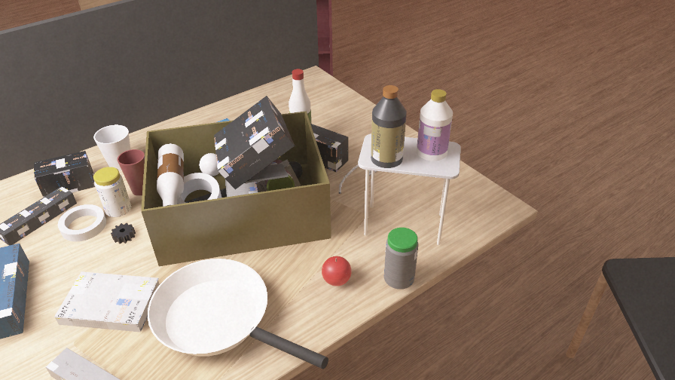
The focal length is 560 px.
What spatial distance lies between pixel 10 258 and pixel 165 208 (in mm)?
368

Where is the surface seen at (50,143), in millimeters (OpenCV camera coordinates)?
(-792, -128, 1556)

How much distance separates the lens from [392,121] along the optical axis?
1.124m

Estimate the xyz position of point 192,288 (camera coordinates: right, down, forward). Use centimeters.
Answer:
(-31.5, 21.4, 122.8)

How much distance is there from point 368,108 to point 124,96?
723 millimetres

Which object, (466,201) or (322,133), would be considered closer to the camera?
(466,201)

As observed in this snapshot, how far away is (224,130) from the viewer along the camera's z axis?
1.393 meters

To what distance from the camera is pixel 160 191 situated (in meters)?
1.281

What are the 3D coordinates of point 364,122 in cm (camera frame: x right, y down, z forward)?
(8.4, -20.5, 171.9)

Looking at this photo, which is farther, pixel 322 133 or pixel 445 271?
pixel 322 133

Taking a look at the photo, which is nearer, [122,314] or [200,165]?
[122,314]

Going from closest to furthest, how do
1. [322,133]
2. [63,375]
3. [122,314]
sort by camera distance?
1. [63,375]
2. [122,314]
3. [322,133]

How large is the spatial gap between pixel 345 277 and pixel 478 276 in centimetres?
117.3

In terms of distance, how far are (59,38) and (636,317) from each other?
1675 millimetres

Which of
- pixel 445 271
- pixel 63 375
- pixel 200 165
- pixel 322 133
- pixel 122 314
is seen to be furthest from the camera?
pixel 322 133

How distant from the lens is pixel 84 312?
3.784 feet

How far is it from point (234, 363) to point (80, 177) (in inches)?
27.65

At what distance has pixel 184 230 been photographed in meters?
1.230

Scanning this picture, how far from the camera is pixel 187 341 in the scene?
112.4cm

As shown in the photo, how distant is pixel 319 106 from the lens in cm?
179.1

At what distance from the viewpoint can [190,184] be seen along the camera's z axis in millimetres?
1385

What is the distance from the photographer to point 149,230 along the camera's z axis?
1210 millimetres

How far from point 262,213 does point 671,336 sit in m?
1.108
